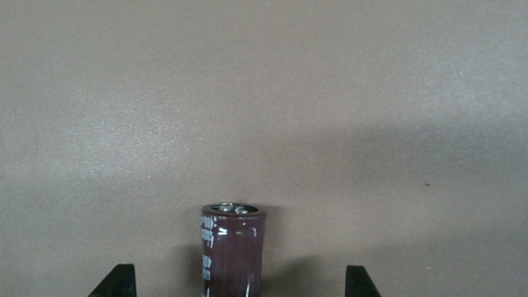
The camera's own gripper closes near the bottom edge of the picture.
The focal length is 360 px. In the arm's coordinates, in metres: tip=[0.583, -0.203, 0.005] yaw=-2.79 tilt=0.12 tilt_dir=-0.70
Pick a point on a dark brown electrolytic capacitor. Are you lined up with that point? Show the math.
Dark brown electrolytic capacitor: at (230, 279)
Spot straight below the gripper: (240, 284)
Gap right in the picture: about -0.001 m
Gap up in the picture: about 0.008 m
Picture right, in the arm's axes = (cos(yaw), sin(yaw)) = (cos(-2.79), sin(-2.79)) = (-0.939, -0.344)
Picture up, in the arm's axes = (-sin(yaw), cos(yaw)) = (0.344, -0.939)
Move = gap right * picture right + gap up * picture up = -0.001 * (-0.939, -0.344) + 0.008 * (0.344, -0.939) = (0.004, -0.007) m
Goal = tip + move = (0.583, -0.203) + (0.004, -0.007) = (0.587, -0.210) m
Length of the move = sqrt(0.004^2 + (-0.007)^2) = 0.008 m
Lined up (within 0.02 m)? 0.008 < 0.02, so yes
